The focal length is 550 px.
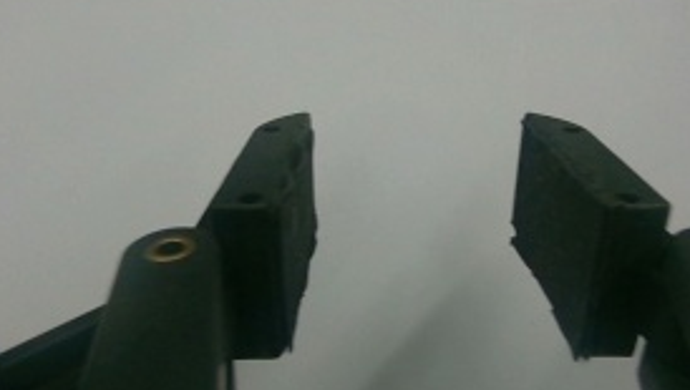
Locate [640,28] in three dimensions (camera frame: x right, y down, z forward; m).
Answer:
(0.110, -0.062, 0.194)

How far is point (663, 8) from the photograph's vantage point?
20.1 cm

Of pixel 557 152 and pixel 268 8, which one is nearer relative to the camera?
pixel 557 152

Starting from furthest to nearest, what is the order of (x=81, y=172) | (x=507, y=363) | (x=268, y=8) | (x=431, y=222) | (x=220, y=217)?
(x=268, y=8)
(x=81, y=172)
(x=431, y=222)
(x=507, y=363)
(x=220, y=217)

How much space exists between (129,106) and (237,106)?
3.8 centimetres

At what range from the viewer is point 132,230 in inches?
6.27

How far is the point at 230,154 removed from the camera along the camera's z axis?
6.85 inches

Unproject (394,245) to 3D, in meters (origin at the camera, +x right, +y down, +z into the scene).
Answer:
(0.014, 0.014, 0.148)

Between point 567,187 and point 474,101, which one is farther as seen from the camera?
point 474,101

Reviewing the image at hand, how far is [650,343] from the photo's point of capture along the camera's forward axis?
7.3cm

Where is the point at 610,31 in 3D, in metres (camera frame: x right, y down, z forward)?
(0.099, -0.061, 0.195)

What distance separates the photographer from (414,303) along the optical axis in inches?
5.39

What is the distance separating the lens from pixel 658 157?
15.8 centimetres

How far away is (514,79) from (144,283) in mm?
149

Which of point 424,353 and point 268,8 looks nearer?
point 424,353

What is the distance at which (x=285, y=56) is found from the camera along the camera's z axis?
0.201 meters

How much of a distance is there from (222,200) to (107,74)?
14.7 cm

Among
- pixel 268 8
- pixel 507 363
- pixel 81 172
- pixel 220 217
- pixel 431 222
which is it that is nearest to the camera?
pixel 220 217

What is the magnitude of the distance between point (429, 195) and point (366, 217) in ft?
0.064

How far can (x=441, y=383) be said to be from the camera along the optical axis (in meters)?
0.124

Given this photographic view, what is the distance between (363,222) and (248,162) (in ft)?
0.215

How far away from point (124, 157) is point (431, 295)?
0.107 metres

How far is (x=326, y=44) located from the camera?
8.05 inches
